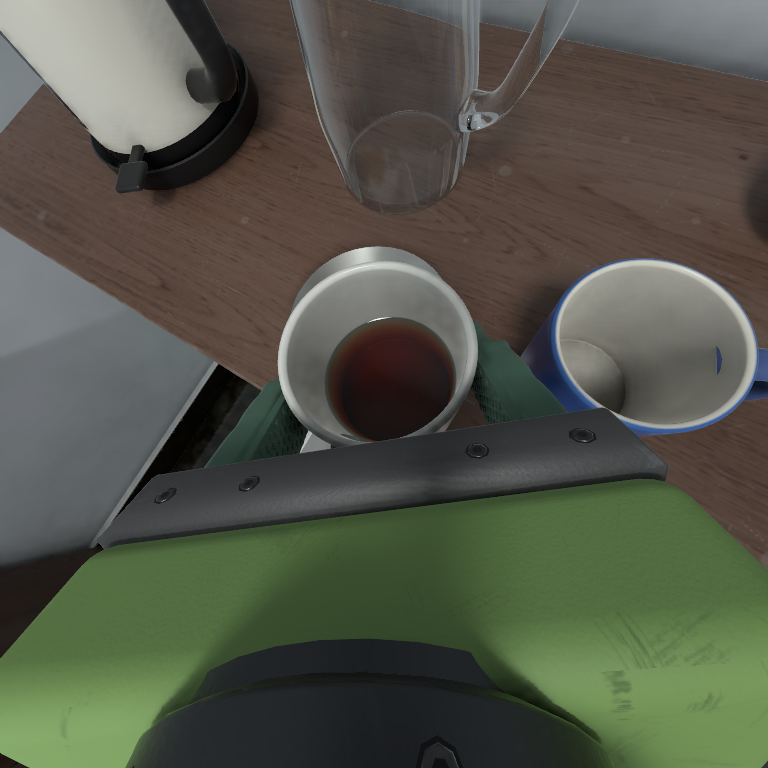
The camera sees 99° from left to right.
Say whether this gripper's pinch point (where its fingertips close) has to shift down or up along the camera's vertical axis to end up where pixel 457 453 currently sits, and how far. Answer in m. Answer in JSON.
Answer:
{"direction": "down", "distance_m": 0.031}

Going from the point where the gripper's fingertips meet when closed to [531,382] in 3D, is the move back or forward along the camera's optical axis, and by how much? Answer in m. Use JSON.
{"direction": "back", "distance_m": 0.079}

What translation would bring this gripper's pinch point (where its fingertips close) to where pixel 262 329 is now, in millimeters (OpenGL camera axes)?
(-106, 30, -97)

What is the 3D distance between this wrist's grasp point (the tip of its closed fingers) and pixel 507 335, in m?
0.113

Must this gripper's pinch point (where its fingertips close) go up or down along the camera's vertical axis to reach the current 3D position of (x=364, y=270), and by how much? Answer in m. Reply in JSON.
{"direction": "up", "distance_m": 0.031}

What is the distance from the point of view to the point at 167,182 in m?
0.327

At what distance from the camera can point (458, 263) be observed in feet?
0.880

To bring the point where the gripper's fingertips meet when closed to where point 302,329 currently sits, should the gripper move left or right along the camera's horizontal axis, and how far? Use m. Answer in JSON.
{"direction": "left", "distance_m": 0.038}

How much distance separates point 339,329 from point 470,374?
8.0 centimetres

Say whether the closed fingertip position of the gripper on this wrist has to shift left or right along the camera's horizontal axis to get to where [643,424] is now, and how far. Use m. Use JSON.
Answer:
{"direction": "right", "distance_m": 0.104}

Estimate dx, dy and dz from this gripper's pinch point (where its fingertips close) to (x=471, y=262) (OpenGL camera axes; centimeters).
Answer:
(6.9, 8.2, -8.2)

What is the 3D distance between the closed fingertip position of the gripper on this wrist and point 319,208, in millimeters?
197

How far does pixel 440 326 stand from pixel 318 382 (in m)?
0.068

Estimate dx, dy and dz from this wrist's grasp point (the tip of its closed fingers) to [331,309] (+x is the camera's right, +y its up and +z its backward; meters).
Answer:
(-0.026, 0.019, 0.031)

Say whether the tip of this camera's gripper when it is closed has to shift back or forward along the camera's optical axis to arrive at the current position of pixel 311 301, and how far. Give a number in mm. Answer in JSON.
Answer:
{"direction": "back", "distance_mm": 45}

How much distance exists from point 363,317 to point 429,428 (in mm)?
83

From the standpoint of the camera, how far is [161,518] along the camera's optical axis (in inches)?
2.72

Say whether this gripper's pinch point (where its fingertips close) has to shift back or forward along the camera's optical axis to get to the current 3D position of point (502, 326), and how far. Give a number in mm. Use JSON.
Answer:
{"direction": "forward", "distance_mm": 65}

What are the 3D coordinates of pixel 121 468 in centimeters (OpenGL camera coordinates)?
(-77.6, -25.0, -96.9)

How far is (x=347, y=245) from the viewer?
0.289 m
